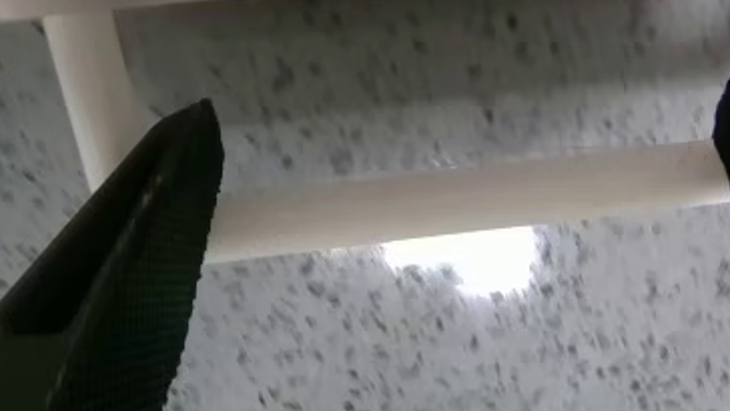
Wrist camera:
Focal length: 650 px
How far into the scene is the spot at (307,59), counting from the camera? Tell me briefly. I'd estimate 14.9 centimeters.
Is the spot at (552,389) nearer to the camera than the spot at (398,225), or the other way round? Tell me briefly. Closer: the spot at (398,225)
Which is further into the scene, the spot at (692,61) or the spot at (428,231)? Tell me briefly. The spot at (692,61).
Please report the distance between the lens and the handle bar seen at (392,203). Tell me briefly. 12.6 centimeters from the camera.
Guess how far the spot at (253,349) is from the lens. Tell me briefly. It's about 17.9 centimeters away.
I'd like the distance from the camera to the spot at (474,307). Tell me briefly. The camera is 17.3 centimeters from the spot at (474,307).
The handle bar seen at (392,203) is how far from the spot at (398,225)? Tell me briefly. Roughly 0.4 centimeters in a straight line.
